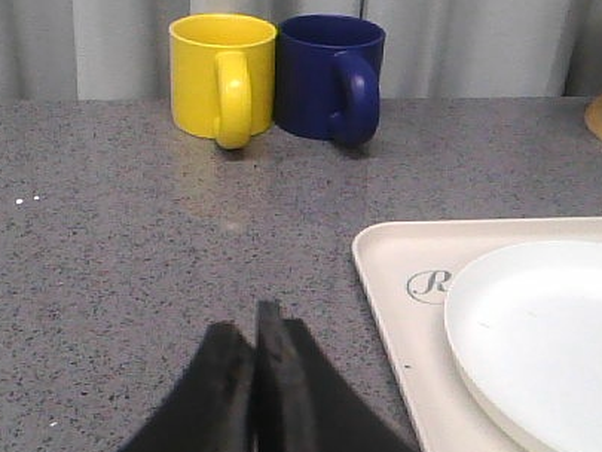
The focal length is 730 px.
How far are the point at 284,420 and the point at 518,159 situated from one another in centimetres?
53.5

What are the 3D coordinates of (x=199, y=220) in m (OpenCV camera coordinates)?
(-0.068, -0.003, 0.488)

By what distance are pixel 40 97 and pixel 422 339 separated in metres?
0.46

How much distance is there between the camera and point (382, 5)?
0.64 meters

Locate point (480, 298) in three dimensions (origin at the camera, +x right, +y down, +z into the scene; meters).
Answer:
(0.101, 0.040, 0.422)

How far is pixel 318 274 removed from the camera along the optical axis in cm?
44.3

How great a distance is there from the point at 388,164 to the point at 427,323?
196 mm

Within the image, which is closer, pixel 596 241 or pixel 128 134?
pixel 596 241

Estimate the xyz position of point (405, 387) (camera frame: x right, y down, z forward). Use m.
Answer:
(0.049, 0.076, 0.354)

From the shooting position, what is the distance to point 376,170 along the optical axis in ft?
1.85

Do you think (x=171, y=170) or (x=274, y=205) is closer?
(x=274, y=205)

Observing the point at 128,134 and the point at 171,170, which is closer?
the point at 171,170

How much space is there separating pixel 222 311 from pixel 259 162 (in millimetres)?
184

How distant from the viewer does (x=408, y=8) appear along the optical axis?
0.65m

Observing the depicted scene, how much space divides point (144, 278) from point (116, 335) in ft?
0.17

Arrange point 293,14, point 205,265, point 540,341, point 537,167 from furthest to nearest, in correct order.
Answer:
point 293,14 → point 537,167 → point 205,265 → point 540,341

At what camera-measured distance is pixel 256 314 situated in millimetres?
404

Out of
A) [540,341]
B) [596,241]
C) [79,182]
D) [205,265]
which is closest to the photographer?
[540,341]

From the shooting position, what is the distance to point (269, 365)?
0.10 m

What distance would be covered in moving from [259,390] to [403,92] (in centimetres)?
61.5

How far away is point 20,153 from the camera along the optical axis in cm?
55.7

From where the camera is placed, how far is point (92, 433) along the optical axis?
0.33 meters

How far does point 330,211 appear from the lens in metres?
0.51
